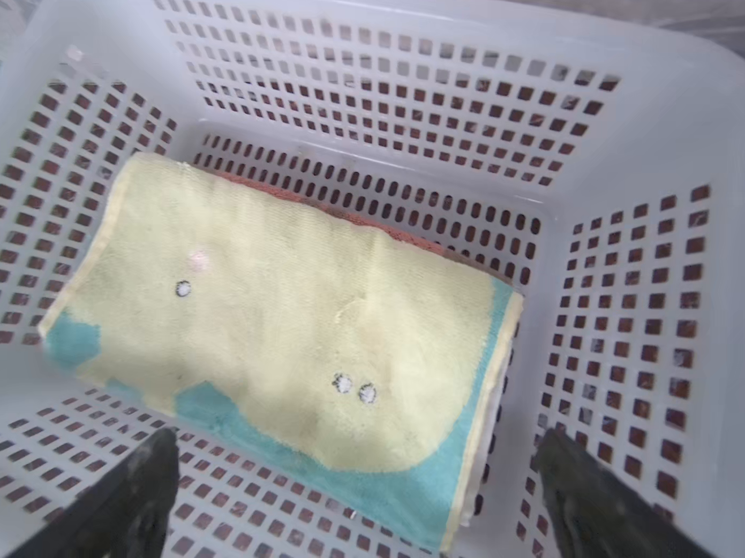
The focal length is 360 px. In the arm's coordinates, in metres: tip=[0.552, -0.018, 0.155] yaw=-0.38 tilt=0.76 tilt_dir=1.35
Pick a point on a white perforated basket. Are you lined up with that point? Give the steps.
White perforated basket: pixel (569, 144)
Going straight down, the gripper lands at: (379, 398)
Error right in the picture: about 0.110 m
Error up in the picture: about 0.126 m
Picture right, in the arm's axes = (cos(yaw), sin(yaw)) = (cos(-0.38), sin(-0.38)) = (0.929, -0.371)
Picture up, in the arm's axes = (-sin(yaw), cos(yaw)) = (0.371, 0.929)
Move = error right * picture right + error up * picture up = 0.110 * (0.929, -0.371) + 0.126 * (0.371, 0.929) = (0.149, 0.076) m
Goal = tip + move = (0.552, -0.018) + (0.149, 0.076) = (0.701, 0.058) m
Length of the move = sqrt(0.149^2 + 0.076^2) = 0.167 m
Lined up (within 0.02 m)? 0.167 >= 0.02, so no
